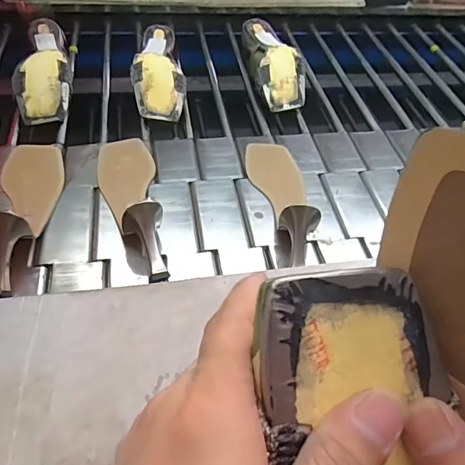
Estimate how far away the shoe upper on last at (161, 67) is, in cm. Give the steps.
Edge pixels: (150, 25), (174, 122)
Real span ≈ 16.7 cm
Span in pixels = sqrt((174 - 150)^2 + (122 - 25)^2) = 100 px
Focal length ≈ 440 px
Distance from the camera = focal length * real span / span in pixels = 440 * 16.7 / 100 = 73.5 cm
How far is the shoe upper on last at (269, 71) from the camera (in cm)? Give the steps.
Edge pixels: (259, 18), (287, 110)
Real span ≈ 17.3 cm
Span in pixels = sqrt((287 - 259)^2 + (110 - 18)^2) = 96 px
Distance from the camera = focal length * real span / span in pixels = 440 * 17.3 / 96 = 79.3 cm
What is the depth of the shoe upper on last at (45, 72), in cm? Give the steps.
Edge pixels: (33, 20), (49, 123)
Real span ≈ 16.8 cm
Span in pixels = sqrt((49 - 33)^2 + (123 - 20)^2) = 104 px
Distance from the camera = focal length * real span / span in pixels = 440 * 16.8 / 104 = 71.1 cm
